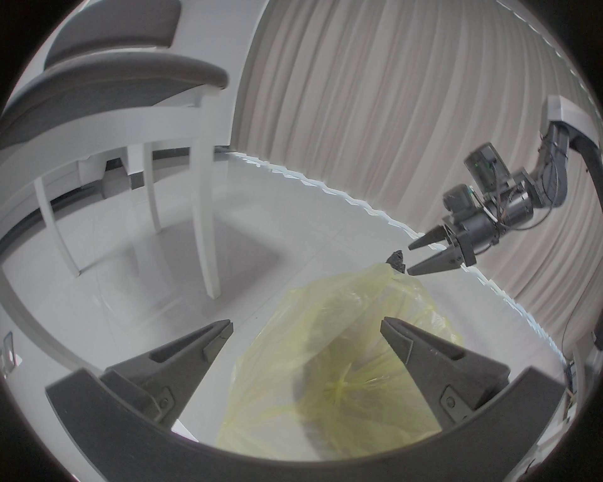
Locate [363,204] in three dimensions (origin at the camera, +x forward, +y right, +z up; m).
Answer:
(1.282, 0.509, 0.318)

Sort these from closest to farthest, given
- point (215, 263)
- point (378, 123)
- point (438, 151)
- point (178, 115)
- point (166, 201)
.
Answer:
point (178, 115)
point (215, 263)
point (166, 201)
point (438, 151)
point (378, 123)

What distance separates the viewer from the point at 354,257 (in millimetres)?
669

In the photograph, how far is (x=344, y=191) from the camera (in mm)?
1331

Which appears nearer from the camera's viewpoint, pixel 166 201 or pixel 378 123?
pixel 166 201

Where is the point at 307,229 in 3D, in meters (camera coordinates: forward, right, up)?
(0.757, 0.028, 0.063)

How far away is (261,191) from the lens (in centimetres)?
99.3

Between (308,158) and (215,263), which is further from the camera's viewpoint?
(308,158)

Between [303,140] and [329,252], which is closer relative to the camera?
[329,252]

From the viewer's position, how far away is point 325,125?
1.153 meters

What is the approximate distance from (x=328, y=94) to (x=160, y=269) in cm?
159.0

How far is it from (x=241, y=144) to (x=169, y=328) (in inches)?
78.21

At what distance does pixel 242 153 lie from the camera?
1.726m

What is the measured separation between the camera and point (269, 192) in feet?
3.337

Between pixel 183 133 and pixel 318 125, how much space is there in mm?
1406

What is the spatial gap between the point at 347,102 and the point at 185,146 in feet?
5.387

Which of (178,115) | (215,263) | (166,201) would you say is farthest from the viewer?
(166,201)

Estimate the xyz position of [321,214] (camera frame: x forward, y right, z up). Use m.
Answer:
(0.935, 0.116, 0.167)

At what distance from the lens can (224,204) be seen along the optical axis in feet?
2.487

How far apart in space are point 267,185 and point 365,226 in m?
0.728

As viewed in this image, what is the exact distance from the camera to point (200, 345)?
0.062 meters

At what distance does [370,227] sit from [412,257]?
313 mm

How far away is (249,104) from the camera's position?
1403mm
